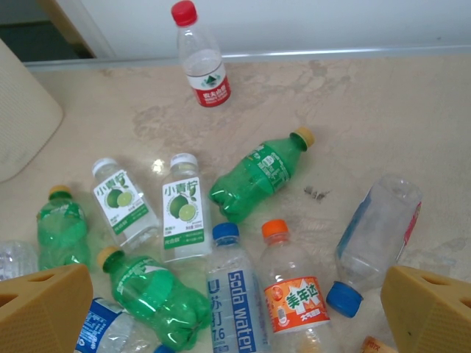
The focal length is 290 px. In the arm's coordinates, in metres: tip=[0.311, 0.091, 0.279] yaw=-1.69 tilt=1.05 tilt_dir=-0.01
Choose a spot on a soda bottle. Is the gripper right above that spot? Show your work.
Soda bottle: pixel (377, 234)
Spot straight below the gripper: (282, 332)
Offset right in the picture ≈ 0.105 m
Offset up in the picture ≈ 0.088 m
Picture right, in the arm's axes = (cos(yaw), sin(yaw)) = (cos(-1.69), sin(-1.69)) = (-0.119, -0.993)
Picture up, in the arm's axes = (-sin(yaw), cos(yaw)) = (0.993, -0.119)
Move = offset right * picture right + offset up * picture up = 0.105 * (-0.119, -0.993) + 0.088 * (0.993, -0.119) = (0.075, -0.115) m
Target = tip + move = (0.311, 0.091) + (0.075, -0.115) = (0.386, -0.024) m
Length of the move = sqrt(0.075^2 + (-0.115)^2) = 0.137 m
Lined up (within 0.02 m)? 0.137 >= 0.02, so no
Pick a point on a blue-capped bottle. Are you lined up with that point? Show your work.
Blue-capped bottle: pixel (238, 325)
Spot straight below the gripper: (282, 332)
Offset right in the picture ≈ -0.041 m
Offset up in the picture ≈ 0.006 m
Picture right, in the arm's axes = (cos(yaw), sin(yaw)) = (cos(-1.69), sin(-1.69)) = (-0.119, -0.993)
Picture up, in the arm's axes = (-sin(yaw), cos(yaw)) = (0.993, -0.119)
Move = offset right * picture right + offset up * picture up = -0.041 * (-0.119, -0.993) + 0.006 * (0.993, -0.119) = (0.011, 0.040) m
Target = tip + move = (0.311, 0.091) + (0.011, 0.040) = (0.322, 0.131) m
Length of the move = sqrt(0.011^2 + 0.040^2) = 0.041 m
Lined up (within 0.02 m)? 0.041 >= 0.02, so no
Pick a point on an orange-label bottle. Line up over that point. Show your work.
Orange-label bottle: pixel (295, 301)
Spot straight below the gripper: (282, 332)
Offset right in the picture ≈ 0.015 m
Offset up in the picture ≈ 0.026 m
Picture right, in the arm's axes = (cos(yaw), sin(yaw)) = (cos(-1.69), sin(-1.69)) = (-0.119, -0.993)
Picture up, in the arm's axes = (-sin(yaw), cos(yaw)) = (0.993, -0.119)
Move = offset right * picture right + offset up * picture up = 0.015 * (-0.119, -0.993) + 0.026 * (0.993, -0.119) = (0.024, -0.018) m
Target = tip + move = (0.311, 0.091) + (0.024, -0.018) = (0.335, 0.073) m
Length of the move = sqrt(0.024^2 + (-0.018)^2) = 0.030 m
Lined up before moving (within 0.02 m)? 0.030 >= 0.02, so no
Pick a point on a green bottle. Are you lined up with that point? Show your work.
Green bottle: pixel (268, 165)
Spot straight below the gripper: (282, 332)
Offset right in the picture ≈ -0.001 m
Offset up in the picture ≈ 0.181 m
Picture right, in the arm's axes = (cos(yaw), sin(yaw)) = (cos(-1.69), sin(-1.69)) = (-0.119, -0.993)
Picture up, in the arm's axes = (-sin(yaw), cos(yaw)) = (0.993, -0.119)
Move = offset right * picture right + offset up * picture up = -0.001 * (-0.119, -0.993) + 0.181 * (0.993, -0.119) = (0.180, -0.021) m
Target = tip + move = (0.311, 0.091) + (0.180, -0.021) = (0.491, 0.070) m
Length of the move = sqrt(0.180^2 + (-0.021)^2) = 0.181 m
Lined up (within 0.02 m)? 0.181 >= 0.02, so no
